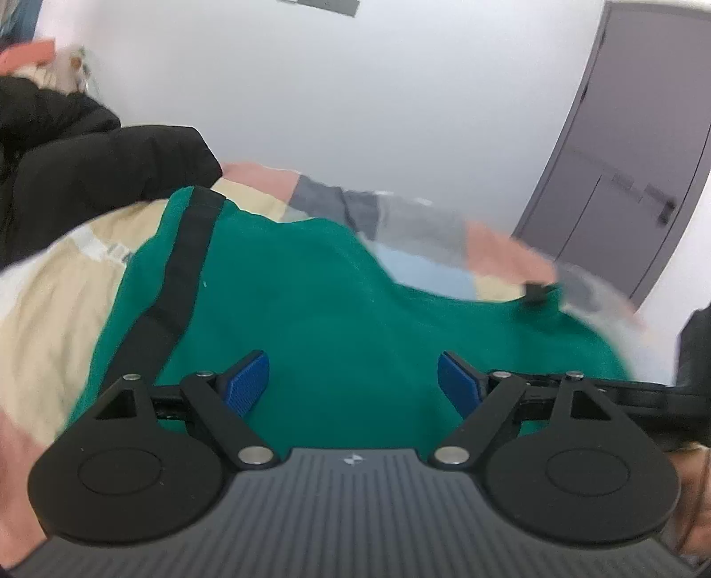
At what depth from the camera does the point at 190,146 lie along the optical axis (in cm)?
41.2

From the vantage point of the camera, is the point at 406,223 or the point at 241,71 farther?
the point at 241,71

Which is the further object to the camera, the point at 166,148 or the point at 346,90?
the point at 346,90

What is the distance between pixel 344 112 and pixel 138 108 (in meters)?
1.002

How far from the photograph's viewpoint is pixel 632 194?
3.418ft

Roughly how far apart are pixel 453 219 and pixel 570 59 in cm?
165.0

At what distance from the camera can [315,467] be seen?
0.186 feet

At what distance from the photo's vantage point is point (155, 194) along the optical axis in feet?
1.228

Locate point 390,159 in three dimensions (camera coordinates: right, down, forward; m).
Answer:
(0.162, -0.586, 1.532)

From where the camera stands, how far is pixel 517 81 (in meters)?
1.320

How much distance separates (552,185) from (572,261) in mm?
478

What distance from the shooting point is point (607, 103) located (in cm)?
114.6

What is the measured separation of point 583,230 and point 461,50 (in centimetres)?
105.2

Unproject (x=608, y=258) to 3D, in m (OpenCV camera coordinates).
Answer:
(1.126, -0.095, 1.159)

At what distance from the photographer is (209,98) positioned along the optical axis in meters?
1.220

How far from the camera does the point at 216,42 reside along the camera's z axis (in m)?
1.073

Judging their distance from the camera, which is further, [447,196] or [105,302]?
[447,196]

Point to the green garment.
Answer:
(320,311)
